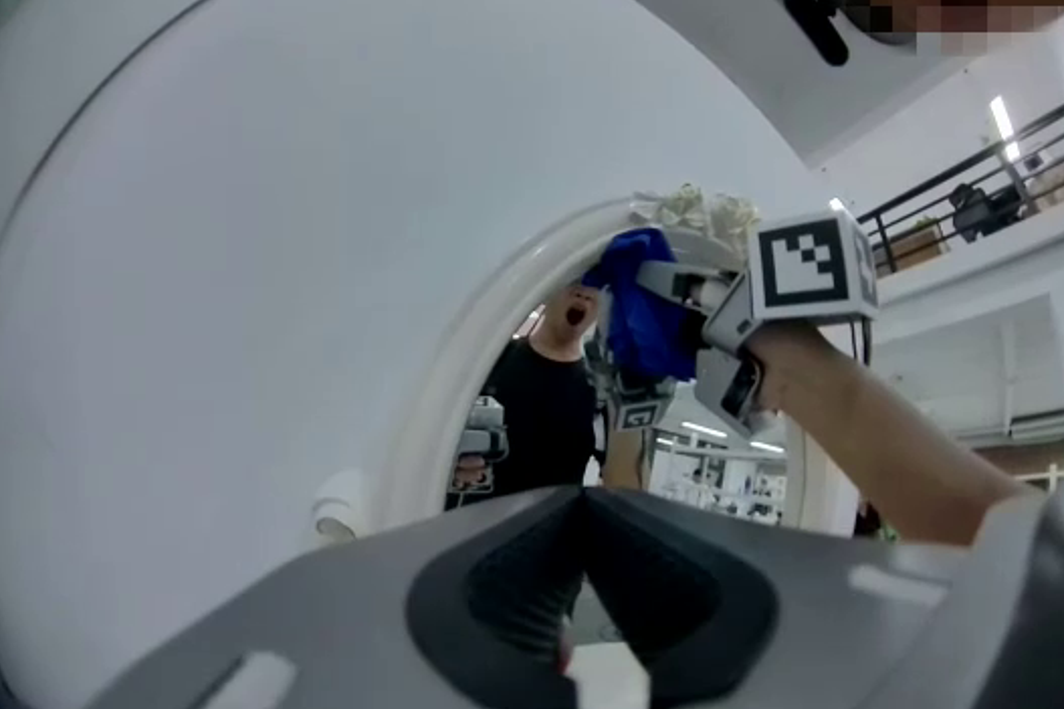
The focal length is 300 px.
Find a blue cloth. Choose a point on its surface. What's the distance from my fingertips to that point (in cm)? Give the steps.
Where the fingertips would meet: at (592, 474), depth ≈ 11.0 cm
Blue cloth: at (643, 334), depth ≈ 29.0 cm
Forward = object depth - fingertip depth = 29.0 - 11.0 = 18.0 cm
Right of the fingertips ≈ 6.1 cm
Down from the fingertips ≈ -5.3 cm
Straight-line distance = √(forward² + right² + down²) = √(18.0² + 6.1² + (-5.3)²) = 19.7 cm
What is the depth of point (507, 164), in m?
0.279
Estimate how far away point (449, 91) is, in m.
0.285
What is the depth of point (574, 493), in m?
0.099
